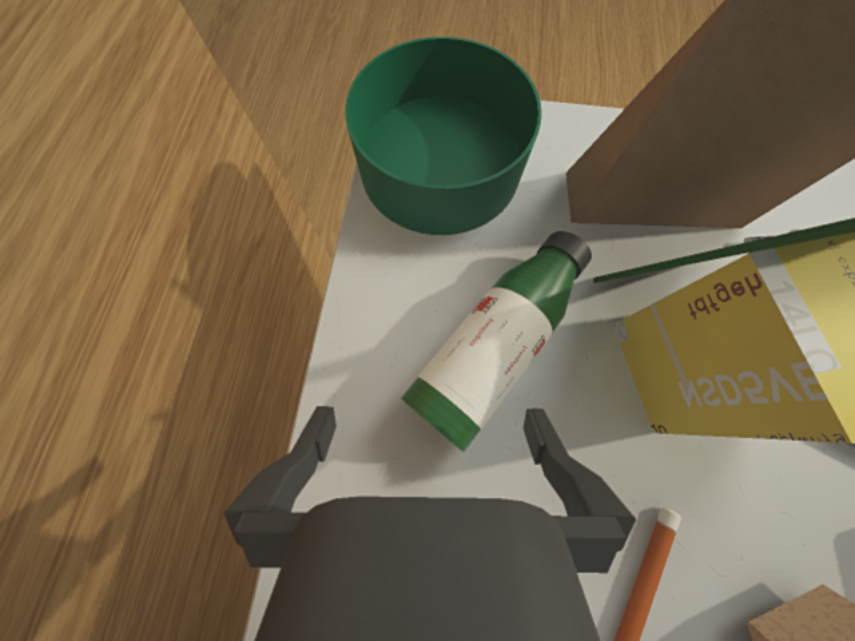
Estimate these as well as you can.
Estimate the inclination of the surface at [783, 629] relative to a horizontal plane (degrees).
approximately 71°
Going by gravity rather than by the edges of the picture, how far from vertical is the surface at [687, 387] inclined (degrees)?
approximately 0°
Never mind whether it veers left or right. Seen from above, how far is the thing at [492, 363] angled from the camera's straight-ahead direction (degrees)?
approximately 40°
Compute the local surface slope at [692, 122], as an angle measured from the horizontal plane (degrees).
approximately 90°
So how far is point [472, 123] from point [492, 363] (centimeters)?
approximately 19.7 cm
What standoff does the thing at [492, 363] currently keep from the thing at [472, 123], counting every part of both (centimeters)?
approximately 4.0 cm
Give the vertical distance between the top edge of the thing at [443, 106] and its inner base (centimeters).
approximately 4.2 cm
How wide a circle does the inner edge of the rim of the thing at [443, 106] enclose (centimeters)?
approximately 11.9 cm
